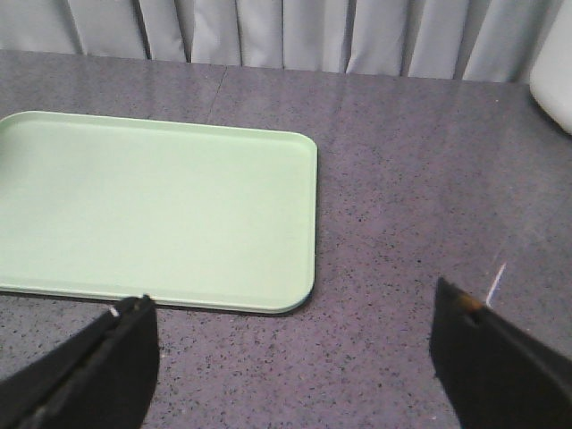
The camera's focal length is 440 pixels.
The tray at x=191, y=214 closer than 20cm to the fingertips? no
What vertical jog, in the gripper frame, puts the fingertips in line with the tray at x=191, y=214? down: 8.8cm
